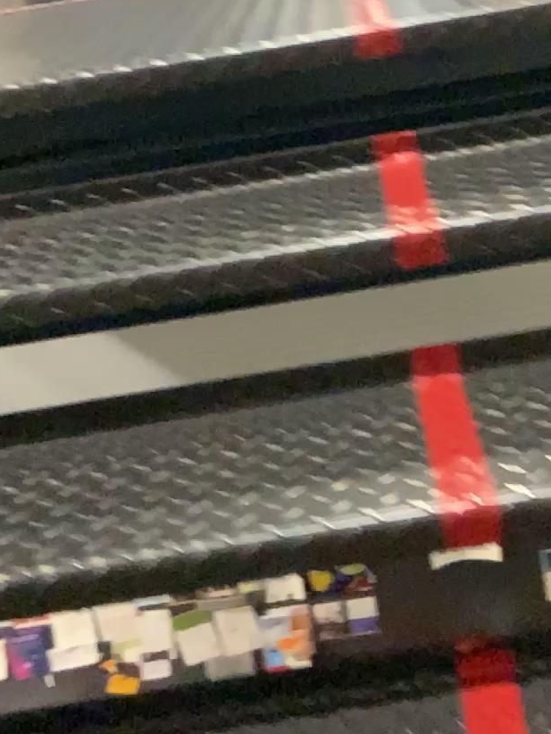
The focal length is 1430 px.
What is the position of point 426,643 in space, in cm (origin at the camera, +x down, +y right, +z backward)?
(24, 13, -130)

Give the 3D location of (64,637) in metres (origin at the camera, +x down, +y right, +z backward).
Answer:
(0.23, -0.18, -1.29)

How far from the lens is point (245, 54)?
5.54 feet

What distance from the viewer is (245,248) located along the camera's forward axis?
150 centimetres

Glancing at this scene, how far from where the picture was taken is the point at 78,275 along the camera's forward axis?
1.51m

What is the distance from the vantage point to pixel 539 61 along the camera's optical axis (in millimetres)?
1788

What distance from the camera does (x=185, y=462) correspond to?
1.42 meters

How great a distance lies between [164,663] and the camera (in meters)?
1.30

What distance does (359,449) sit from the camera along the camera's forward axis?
1.37 m

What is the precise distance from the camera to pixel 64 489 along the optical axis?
1416 mm

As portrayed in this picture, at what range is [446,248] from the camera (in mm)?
1472
